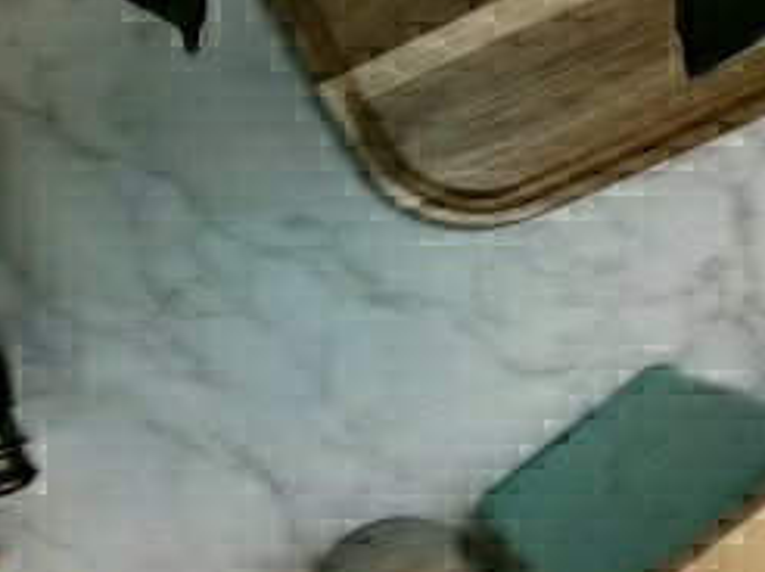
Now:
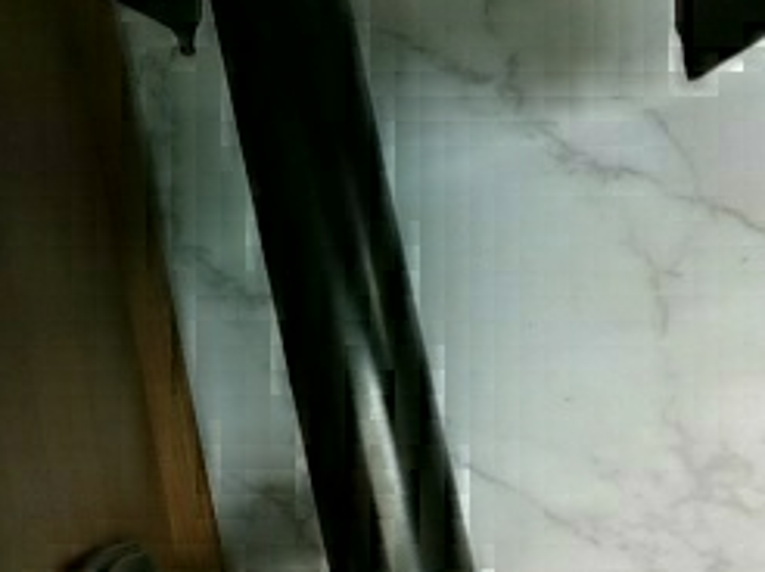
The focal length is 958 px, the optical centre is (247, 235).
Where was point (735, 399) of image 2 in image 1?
[171, 264]
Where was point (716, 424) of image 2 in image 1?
[163, 277]
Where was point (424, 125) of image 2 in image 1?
[13, 139]
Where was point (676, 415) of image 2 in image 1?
[144, 275]
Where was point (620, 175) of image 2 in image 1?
[111, 158]
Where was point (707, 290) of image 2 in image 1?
[155, 212]
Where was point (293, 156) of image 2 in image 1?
out of view
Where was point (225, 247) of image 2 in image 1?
out of view
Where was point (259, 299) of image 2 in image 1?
out of view
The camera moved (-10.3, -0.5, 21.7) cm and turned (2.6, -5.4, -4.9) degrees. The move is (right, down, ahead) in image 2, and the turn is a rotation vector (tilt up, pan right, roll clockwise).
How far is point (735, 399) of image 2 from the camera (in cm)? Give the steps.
Same point in image 1: (171, 264)
Lens distortion: small
Without the rotation = (171, 264) rotated by (-2.6, 5.4, 4.9) degrees = (257, 305)
Shift in x = 257 - 735 = -478 px
Pixels from centre = 257 - 247 = 10 px
Depth = (focal length * move right - pixels from centre * move ahead) / shift = (958 * (-10.3) - 10 * 21.7) / (-478) = (-9867.4 - 217) / (-478) = -10084.4 / (-478) = 21.1 cm
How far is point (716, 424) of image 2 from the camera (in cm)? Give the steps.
Same point in image 1: (163, 277)
Lens distortion: small
Without the rotation = (163, 277) rotated by (-2.6, 5.4, 4.9) degrees = (248, 317)
Shift in x = 248 - 716 = -468 px
Pixels from centre = 248 - 247 = 1 px
Depth = (focal length * move right - pixels from centre * move ahead) / shift = (958 * (-10.3) - 1 * 21.7) / (-468) = (-9867.4 - 21.7) / (-468) = -9889.1 / (-468) = 21.1 cm
